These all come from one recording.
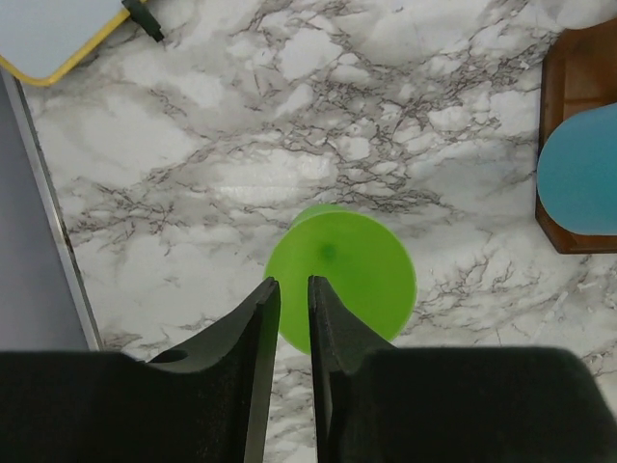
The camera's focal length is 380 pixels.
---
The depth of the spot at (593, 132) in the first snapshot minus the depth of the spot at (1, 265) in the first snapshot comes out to -0.10 meters.
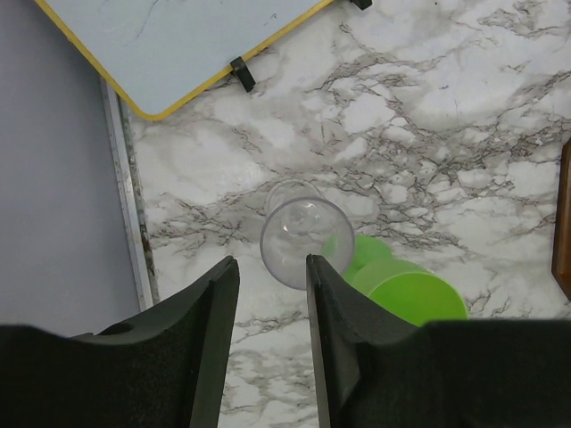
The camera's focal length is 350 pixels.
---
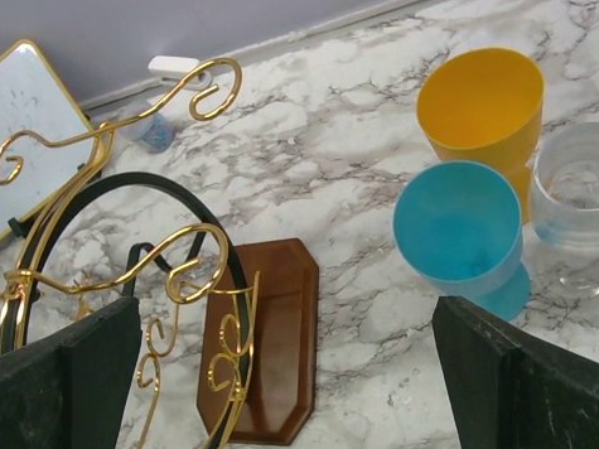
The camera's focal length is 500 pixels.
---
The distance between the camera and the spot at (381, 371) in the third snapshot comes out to 0.47 meters.
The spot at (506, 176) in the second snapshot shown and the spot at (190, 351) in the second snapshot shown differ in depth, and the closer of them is the spot at (190, 351) in the second snapshot shown.
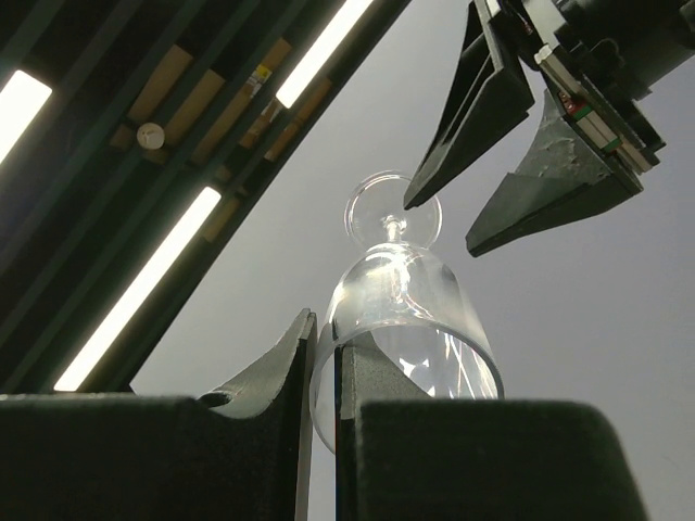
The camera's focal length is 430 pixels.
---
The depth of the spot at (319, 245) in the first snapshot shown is 0.21 meters.
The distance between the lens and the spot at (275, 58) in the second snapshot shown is 0.38 meters.
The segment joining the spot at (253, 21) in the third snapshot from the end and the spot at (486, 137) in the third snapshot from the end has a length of 0.28 meters.
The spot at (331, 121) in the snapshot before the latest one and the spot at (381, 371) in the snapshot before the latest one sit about 0.30 meters from each other.
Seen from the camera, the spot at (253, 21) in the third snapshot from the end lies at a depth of 0.34 meters.
